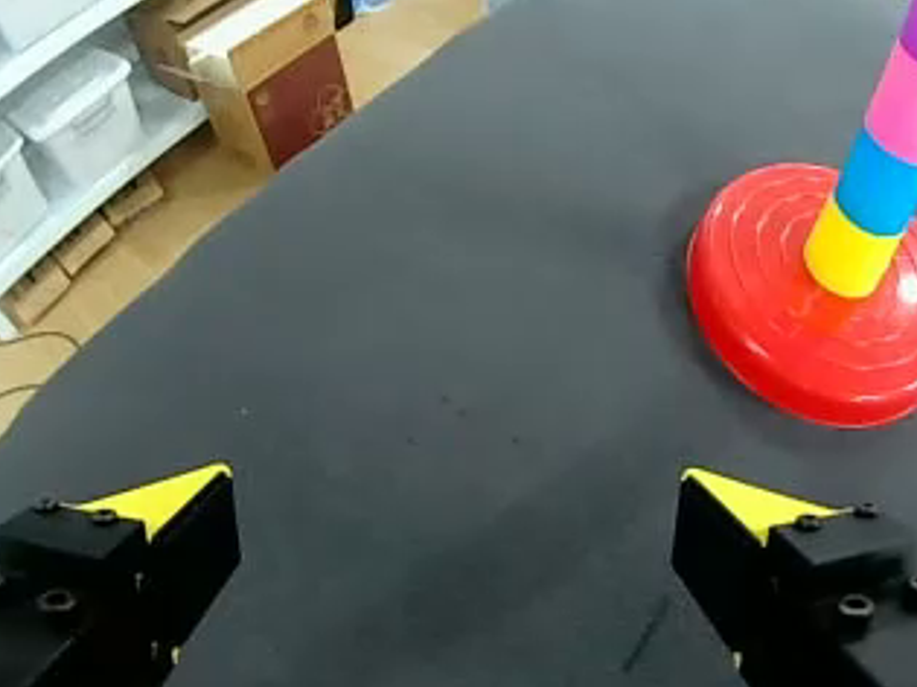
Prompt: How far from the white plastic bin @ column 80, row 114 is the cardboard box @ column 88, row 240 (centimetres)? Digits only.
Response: 34.2

